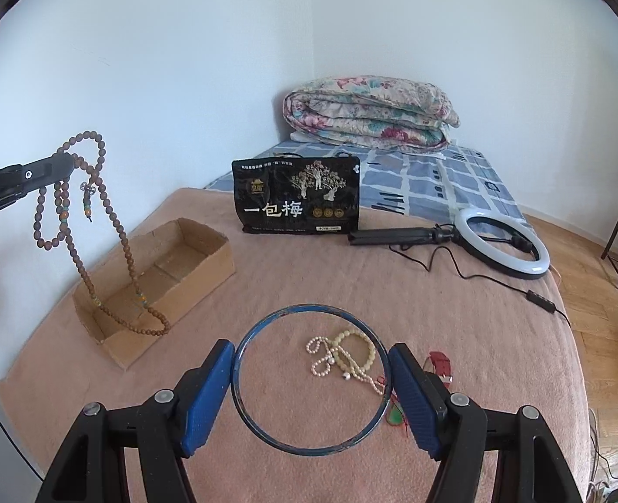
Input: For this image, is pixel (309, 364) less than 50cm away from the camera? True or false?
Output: true
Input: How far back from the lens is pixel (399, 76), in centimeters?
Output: That's 120.0cm.
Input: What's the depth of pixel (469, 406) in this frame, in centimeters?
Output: Looks like 6.3cm.
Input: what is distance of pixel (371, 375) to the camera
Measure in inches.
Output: Roughly 11.1in.
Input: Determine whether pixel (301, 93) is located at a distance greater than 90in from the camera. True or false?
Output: false
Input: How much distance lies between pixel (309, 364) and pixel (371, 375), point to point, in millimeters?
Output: Estimated: 75mm.
